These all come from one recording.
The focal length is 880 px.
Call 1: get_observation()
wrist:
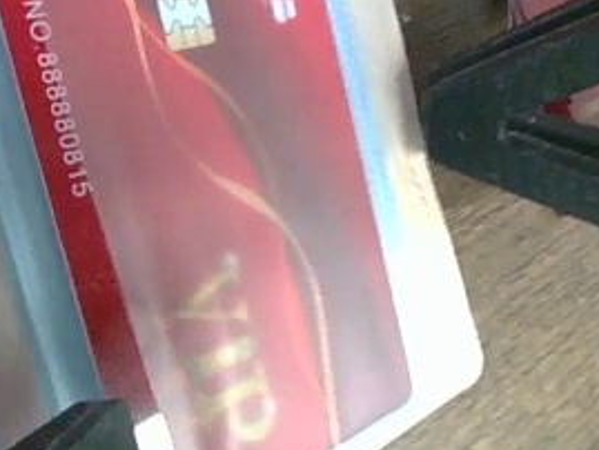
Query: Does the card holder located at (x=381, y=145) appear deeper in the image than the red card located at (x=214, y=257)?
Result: Yes.
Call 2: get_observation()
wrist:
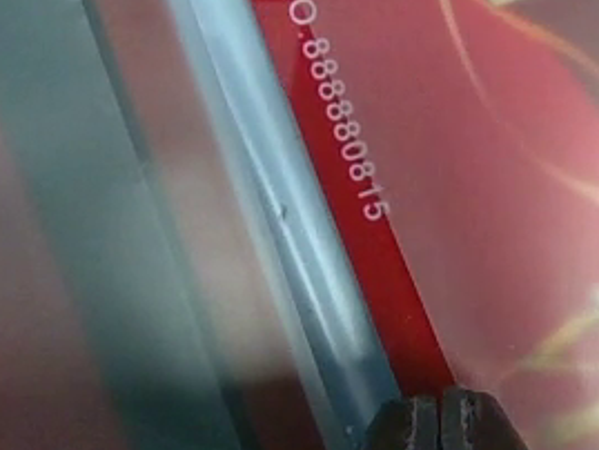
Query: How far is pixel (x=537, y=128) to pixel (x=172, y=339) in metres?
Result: 0.042 metres
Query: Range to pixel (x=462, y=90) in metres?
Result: Looks like 0.088 metres.
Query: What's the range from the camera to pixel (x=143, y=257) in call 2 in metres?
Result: Roughly 0.086 metres.
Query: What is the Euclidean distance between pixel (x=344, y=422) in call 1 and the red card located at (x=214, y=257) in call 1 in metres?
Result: Around 0.037 metres, point to point.
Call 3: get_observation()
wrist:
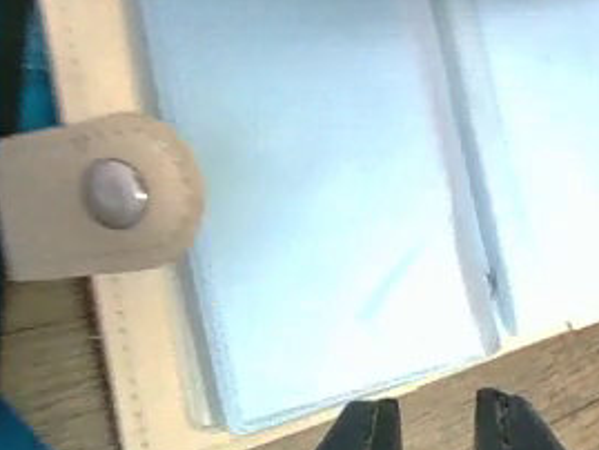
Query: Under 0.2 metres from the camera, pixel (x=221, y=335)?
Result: Yes.
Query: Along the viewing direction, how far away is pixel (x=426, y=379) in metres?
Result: The depth is 0.180 metres.
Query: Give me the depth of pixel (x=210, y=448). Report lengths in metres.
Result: About 0.166 metres from the camera.
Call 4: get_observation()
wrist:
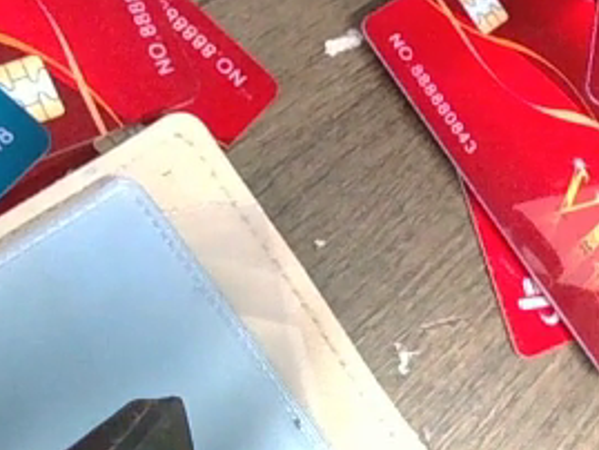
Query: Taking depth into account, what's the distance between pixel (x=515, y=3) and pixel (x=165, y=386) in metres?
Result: About 0.102 metres, straight-line.
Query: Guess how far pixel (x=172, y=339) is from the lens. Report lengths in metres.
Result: It's roughly 0.137 metres from the lens.
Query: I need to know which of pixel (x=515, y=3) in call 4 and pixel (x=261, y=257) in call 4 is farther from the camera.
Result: It would be pixel (x=515, y=3) in call 4.
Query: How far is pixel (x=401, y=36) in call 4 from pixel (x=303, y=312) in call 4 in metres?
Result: Just about 0.056 metres.
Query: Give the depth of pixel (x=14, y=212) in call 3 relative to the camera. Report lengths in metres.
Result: Roughly 0.139 metres.
